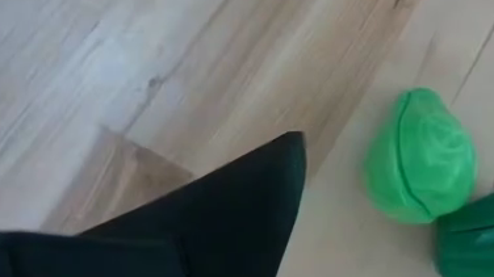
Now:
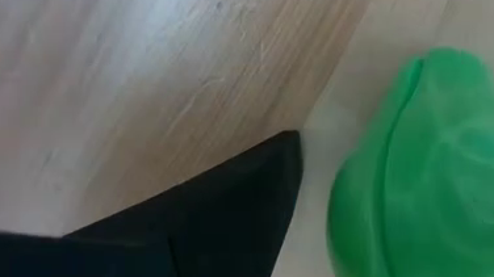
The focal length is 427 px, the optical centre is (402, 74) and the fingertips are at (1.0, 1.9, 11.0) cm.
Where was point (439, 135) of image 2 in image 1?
[423, 118]
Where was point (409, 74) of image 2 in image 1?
[404, 97]
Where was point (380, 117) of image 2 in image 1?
[389, 117]
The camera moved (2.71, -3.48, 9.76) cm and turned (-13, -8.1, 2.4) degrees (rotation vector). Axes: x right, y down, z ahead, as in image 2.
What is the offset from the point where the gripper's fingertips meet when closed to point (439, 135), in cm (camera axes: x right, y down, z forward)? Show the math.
Same point in image 1: (423, 118)
Lens distortion: small
Corrected for the turn = (423, 118) rotated by (13, 8.1, -2.4) degrees = (485, 18)
Shift in y = 18 - 135 = -117 px
Pixels from centre = 18 - 74 = -56 px
Depth = (focal length · move down - pixels from centre · move ahead) / shift = (427 · (-3.48) - (-56) · 9.76) / (-117) = (-1485.96 - (-546.56)) / (-117) = -939.4 / (-117) = 8.0 cm
Right of the camera = (x - centre x) · depth / focal length = (439 - 402) · 8.0 / 427 = 0.7 cm
Down from the camera = (y - centre y) · depth / focal length = (135 - 74) · 8.0 / 427 = 1.1 cm
Offset = (right, down, depth) - fingertips = (0.7, 1.1, 8.0) - (1.0, 1.9, 11.0) = (-0.3, -0.8, -3.0) cm
Between the fingers? maybe
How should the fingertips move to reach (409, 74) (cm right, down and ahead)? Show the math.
Same point in image 1: (404, 97)
Lens distortion: small
Corrected for the turn = (404, 97) rotated by (13, 8.1, -2.4) degrees = (464, -2)
Shift in y = -2 - 74 = -76 px
Pixels from centre = -2 - 74 = -76 px
Depth = (focal length · move down - pixels from centre · move ahead) / shift = (427 · (-3.48) - (-76) · 9.76) / (-76) = (-1485.96 - (-741.76)) / (-76) = -744.2 / (-76) = 9.8 cm
Right of the camera = (x - centre x) · depth / focal length = (409 - 402) · 9.8 / 427 = 0.2 cm
Down from the camera = (y - centre y) · depth / focal length = (74 - 74) · 9.8 / 427 = 0.0 cm
Offset = (right, down, depth) - fingertips = (0.2, 0.0, 9.8) - (1.0, 1.9, 11.0) = (-0.8, -1.9, -1.2) cm
Between the fingers? no
